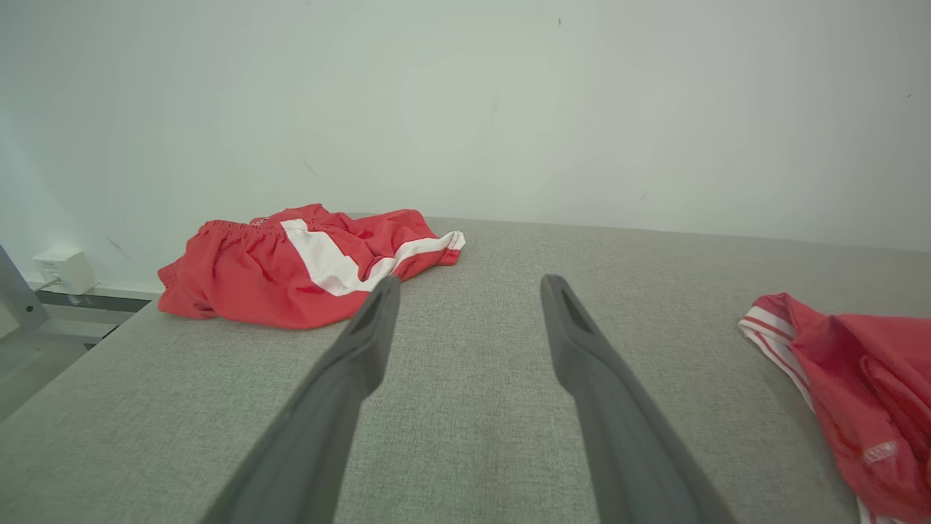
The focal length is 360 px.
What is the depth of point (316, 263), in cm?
31.7
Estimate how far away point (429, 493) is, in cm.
17.9
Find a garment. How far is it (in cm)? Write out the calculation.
Position in the image: (286, 270)
Endpoints: (165, 290), (464, 240)
Span in pixels = sqrt((464 - 165)**2 + (290 - 240)**2) = 303 px
Actual span ~ 26.3 cm
Distance from the camera = focal length * actual span / span in pixels = 360 * 26.3 / 303 = 31.2 cm
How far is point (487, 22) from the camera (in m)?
0.505
